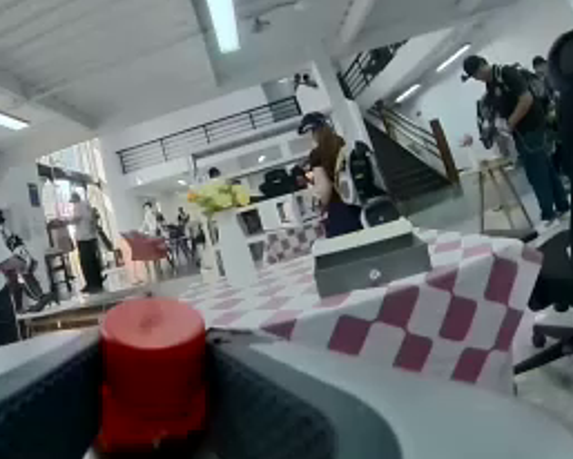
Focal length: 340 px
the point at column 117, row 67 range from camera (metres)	2.95
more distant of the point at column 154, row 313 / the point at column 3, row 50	point at column 3, row 50
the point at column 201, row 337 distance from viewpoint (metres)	0.10
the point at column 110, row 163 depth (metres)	4.04
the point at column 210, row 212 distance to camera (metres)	1.07
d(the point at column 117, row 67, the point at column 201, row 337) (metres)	3.73
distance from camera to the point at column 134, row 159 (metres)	4.16
